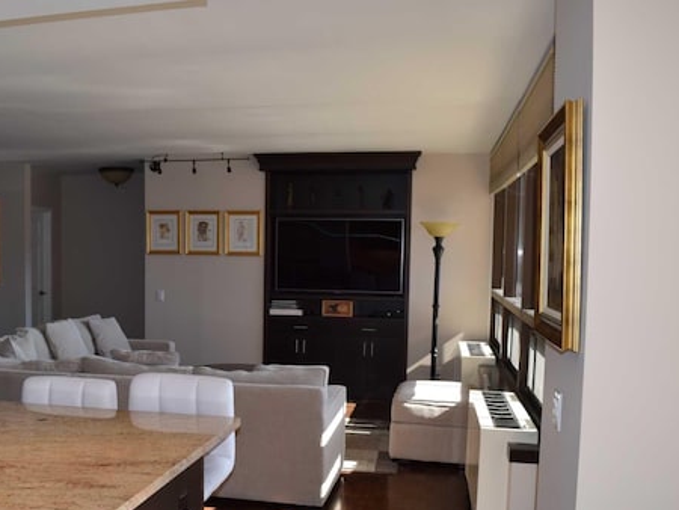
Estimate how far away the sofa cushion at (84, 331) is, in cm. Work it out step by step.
Edge pixels: (93, 314), (93, 354)
Real size ~ 37.8 cm
Size in the image = 354 - 314 = 40 px
Focal length ~ 800 px
Depth = focal length * real size / size in the image = 800 * 37.8 / 40 = 756.0 cm
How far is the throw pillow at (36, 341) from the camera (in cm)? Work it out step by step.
Edge pixels: (25, 326), (47, 360)
Real size ~ 34.3 cm
Size in the image = sqrt((47 - 25)**2 + (360 - 326)**2) = 40 px
Depth = focal length * real size / size in the image = 800 * 34.3 / 40 = 686.0 cm
